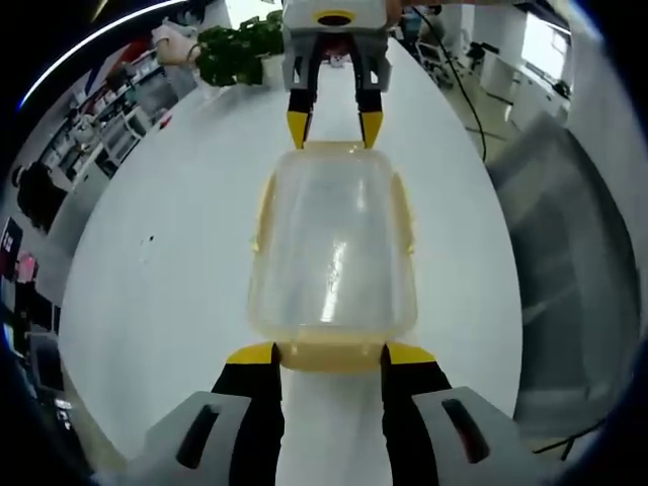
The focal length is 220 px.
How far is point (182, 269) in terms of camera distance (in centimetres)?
25.8

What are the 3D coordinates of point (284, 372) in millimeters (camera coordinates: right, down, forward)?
(-47, 131, 188)

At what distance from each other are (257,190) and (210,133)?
313 millimetres

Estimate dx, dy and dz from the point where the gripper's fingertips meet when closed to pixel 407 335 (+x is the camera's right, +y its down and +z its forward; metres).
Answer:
(0.082, 0.043, 0.072)

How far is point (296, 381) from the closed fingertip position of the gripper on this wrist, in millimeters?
112

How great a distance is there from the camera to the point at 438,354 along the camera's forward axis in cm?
18.2

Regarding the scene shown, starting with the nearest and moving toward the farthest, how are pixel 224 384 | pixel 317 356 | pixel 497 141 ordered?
pixel 224 384
pixel 317 356
pixel 497 141

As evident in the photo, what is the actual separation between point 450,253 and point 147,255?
18.54 inches

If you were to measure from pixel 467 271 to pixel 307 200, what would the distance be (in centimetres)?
20.4

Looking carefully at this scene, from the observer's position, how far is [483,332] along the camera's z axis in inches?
7.20

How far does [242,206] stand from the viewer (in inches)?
11.70

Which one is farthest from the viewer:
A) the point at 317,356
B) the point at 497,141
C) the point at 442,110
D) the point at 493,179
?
the point at 497,141

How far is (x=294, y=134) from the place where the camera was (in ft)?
0.635

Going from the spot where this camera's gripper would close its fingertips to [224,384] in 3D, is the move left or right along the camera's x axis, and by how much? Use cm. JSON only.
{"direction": "left", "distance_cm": 3.8}

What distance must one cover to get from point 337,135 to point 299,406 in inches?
16.08

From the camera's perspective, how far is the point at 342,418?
0.162 metres

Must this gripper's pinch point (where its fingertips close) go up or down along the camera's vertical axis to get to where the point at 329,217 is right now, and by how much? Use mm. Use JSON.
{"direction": "up", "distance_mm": 77}

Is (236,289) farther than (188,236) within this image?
No

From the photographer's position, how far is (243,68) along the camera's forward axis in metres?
0.431

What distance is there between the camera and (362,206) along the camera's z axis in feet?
0.697

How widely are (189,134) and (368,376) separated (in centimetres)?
69.2

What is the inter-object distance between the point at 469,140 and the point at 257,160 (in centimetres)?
41.7

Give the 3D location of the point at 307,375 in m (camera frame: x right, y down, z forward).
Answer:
(-0.022, 0.131, 0.187)

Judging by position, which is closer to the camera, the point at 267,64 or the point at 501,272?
the point at 501,272

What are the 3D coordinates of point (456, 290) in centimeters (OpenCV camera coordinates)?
(14.4, 5.2, 21.1)

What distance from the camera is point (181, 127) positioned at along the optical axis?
1.694 feet
